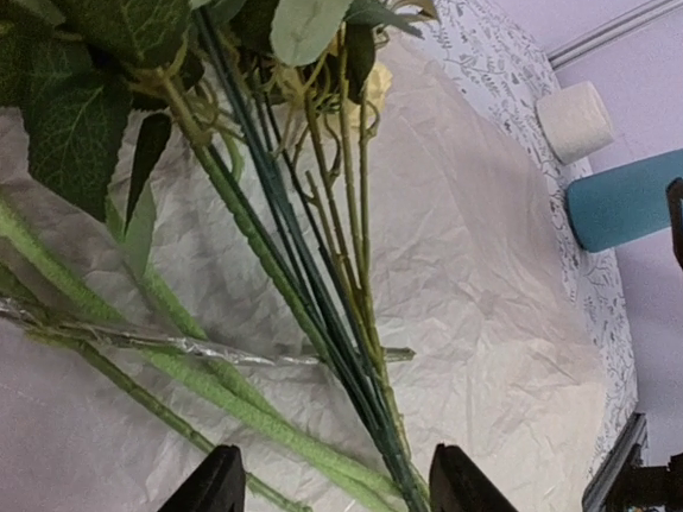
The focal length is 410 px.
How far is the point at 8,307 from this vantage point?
0.305 feet

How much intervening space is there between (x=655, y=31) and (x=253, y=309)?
2.886 feet

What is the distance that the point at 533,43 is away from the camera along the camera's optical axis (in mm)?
639

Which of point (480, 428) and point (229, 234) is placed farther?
point (480, 428)

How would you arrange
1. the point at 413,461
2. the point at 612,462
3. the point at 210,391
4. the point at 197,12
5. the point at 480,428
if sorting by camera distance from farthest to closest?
1. the point at 612,462
2. the point at 480,428
3. the point at 413,461
4. the point at 210,391
5. the point at 197,12

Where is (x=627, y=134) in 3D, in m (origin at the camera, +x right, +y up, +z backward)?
(0.550, 0.233, -0.620)

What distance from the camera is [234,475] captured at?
84mm

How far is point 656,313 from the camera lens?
578mm

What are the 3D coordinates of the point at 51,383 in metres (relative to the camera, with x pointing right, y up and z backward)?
(-0.093, -0.041, -0.102)

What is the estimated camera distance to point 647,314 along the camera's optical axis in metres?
0.590

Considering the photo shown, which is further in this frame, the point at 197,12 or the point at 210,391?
the point at 210,391

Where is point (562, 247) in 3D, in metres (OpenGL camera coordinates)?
(0.248, 0.010, -0.408)

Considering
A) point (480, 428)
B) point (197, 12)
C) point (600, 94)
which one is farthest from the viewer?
point (600, 94)

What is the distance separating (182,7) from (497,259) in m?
0.281

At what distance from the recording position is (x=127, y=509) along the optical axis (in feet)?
0.342

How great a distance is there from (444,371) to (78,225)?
0.616ft

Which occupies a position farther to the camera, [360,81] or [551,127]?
[551,127]

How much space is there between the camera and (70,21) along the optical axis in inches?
2.40

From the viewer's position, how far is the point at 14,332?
0.098 m

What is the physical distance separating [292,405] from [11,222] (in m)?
0.123

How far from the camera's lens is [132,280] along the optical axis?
0.126 metres

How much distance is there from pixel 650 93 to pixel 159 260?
0.845 m

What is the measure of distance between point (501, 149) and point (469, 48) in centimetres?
13.8
